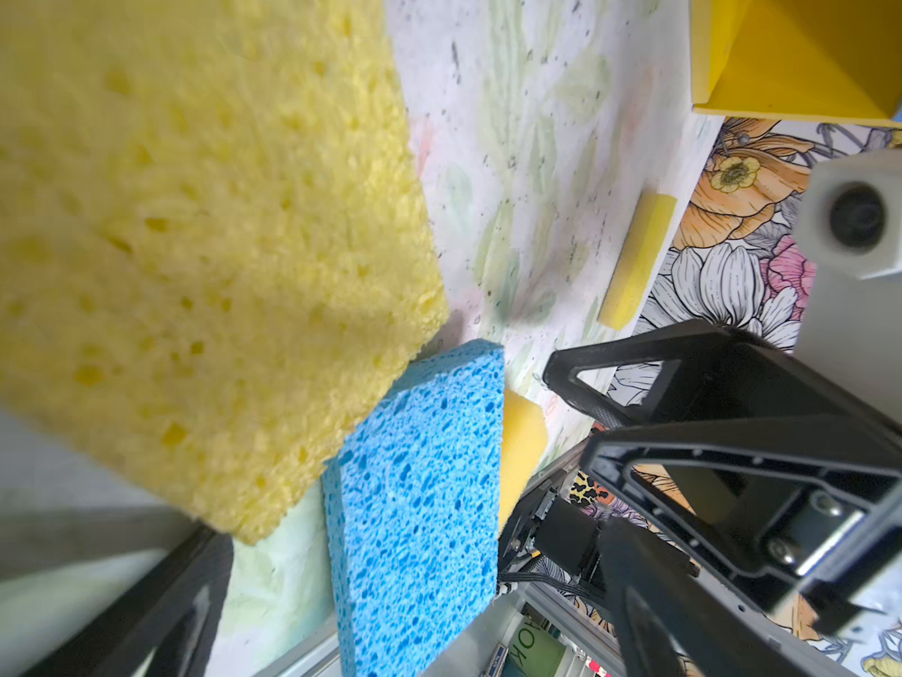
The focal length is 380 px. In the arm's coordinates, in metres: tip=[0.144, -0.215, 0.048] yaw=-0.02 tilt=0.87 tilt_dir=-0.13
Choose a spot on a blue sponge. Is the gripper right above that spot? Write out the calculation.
Blue sponge: pixel (419, 498)
Going straight down, the gripper lands at: (348, 485)
Gap right in the image ≈ 0.022 m
Gap up in the image ≈ -0.024 m
Image right, in the arm's axes = (cos(yaw), sin(yaw)) = (cos(-0.02), sin(-0.02)) = (1.000, -0.020)
Image up, in the arm's axes = (-sin(yaw), cos(yaw)) = (0.020, 1.000)
Move = gap right * image right + gap up * image up = 0.022 * (1.000, -0.020) + (-0.024) * (0.020, 1.000) = (0.022, -0.024) m
Goal = tip + move = (0.144, -0.215) + (0.022, -0.024) = (0.166, -0.239) m
Distance to move = sqrt(0.022^2 + (-0.024)^2) = 0.033 m
Lined up (within 0.02 m)? 0.033 >= 0.02, so no
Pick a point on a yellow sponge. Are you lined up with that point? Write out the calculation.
Yellow sponge: pixel (155, 234)
Going straight down, the gripper lands at: (348, 485)
Gap right in the image ≈ -0.027 m
Gap up in the image ≈ 0.075 m
Image right, in the arm's axes = (cos(yaw), sin(yaw)) = (cos(-0.02), sin(-0.02)) = (1.000, -0.020)
Image up, in the arm's axes = (-sin(yaw), cos(yaw)) = (0.020, 1.000)
Move = gap right * image right + gap up * image up = -0.027 * (1.000, -0.020) + 0.075 * (0.020, 1.000) = (-0.025, 0.076) m
Goal = tip + move = (0.144, -0.215) + (-0.025, 0.076) = (0.119, -0.139) m
Distance to move = sqrt((-0.025)^2 + 0.076^2) = 0.080 m
Lined up (within 0.02 m)? 0.080 >= 0.02, so no
